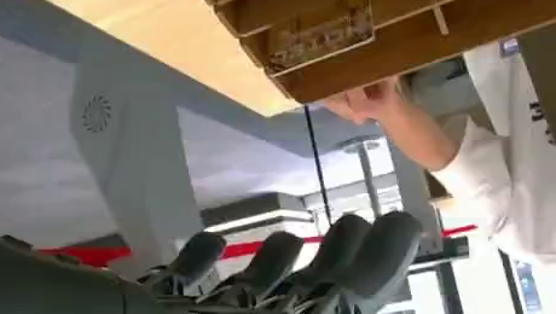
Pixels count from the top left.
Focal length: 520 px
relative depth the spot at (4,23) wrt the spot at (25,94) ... -0.49 m.
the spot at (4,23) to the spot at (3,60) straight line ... 0.25 m.
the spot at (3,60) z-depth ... 1.90 m.
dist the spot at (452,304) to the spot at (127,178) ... 4.30 m.
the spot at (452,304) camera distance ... 4.79 m.
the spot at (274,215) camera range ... 5.42 m.
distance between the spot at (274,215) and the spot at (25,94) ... 3.51 m.
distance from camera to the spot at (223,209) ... 5.25 m.
